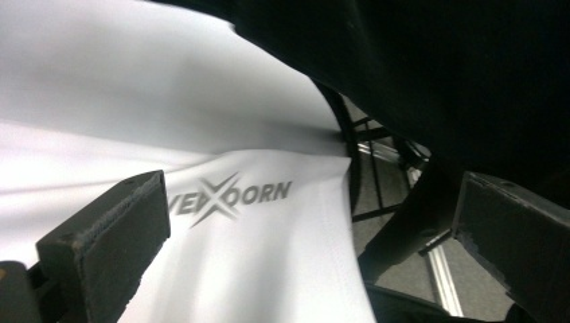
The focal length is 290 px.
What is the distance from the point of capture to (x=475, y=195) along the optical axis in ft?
0.263

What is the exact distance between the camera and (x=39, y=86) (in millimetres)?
144

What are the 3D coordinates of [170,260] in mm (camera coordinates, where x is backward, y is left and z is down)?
(-122, 48, 42)

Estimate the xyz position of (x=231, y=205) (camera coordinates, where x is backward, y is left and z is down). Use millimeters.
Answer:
(-149, 26, 23)

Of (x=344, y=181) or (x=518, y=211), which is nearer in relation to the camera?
(x=518, y=211)

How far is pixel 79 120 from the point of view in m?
0.142

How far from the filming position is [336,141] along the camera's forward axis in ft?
0.704

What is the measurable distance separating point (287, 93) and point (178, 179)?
0.377 feet

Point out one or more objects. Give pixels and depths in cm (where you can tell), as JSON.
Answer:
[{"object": "dark sleeve", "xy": [436, 66]}, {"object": "grey printed logo", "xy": [231, 198], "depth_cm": 15.1}]

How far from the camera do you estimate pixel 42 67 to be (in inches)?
5.98

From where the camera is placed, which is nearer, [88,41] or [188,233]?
[188,233]

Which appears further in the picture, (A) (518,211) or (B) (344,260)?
(B) (344,260)

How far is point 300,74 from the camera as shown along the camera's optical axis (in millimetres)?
248

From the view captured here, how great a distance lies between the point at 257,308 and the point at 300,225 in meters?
0.049

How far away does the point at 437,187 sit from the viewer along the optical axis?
26.5cm

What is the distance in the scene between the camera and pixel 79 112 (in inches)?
5.71

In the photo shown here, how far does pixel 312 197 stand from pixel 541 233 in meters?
0.117

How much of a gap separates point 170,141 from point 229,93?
60 millimetres
